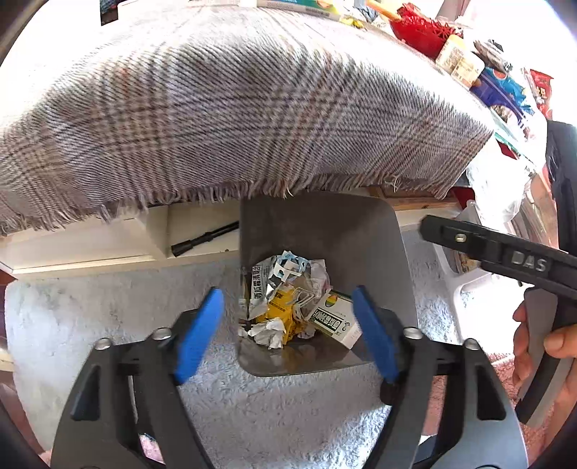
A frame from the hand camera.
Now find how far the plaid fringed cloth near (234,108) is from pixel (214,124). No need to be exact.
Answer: Around 2 cm, point to point.
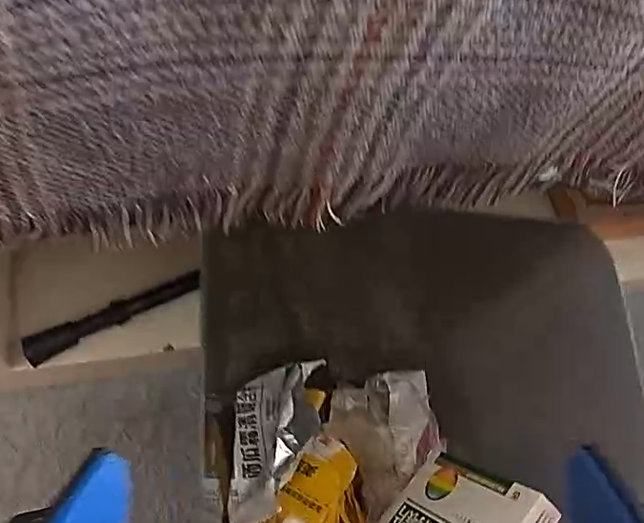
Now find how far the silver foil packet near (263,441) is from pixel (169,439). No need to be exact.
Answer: Around 9 cm, point to point.
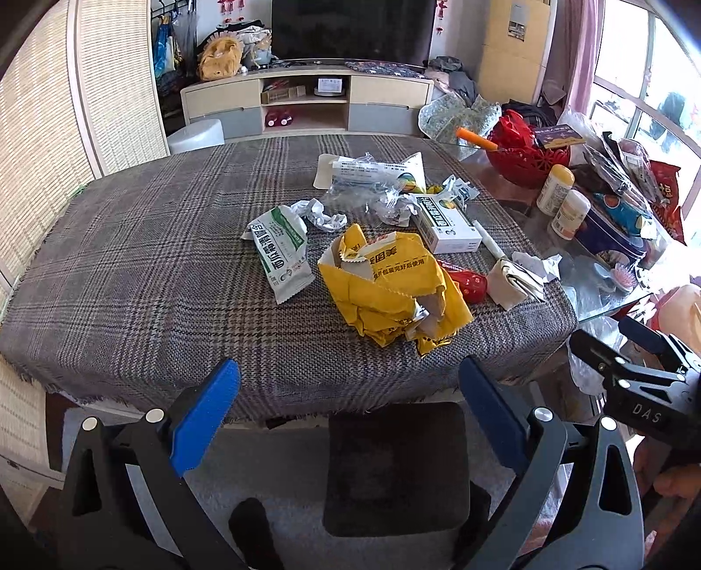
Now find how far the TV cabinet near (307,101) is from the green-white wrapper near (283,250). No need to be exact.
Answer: Around 144 cm, point to point.
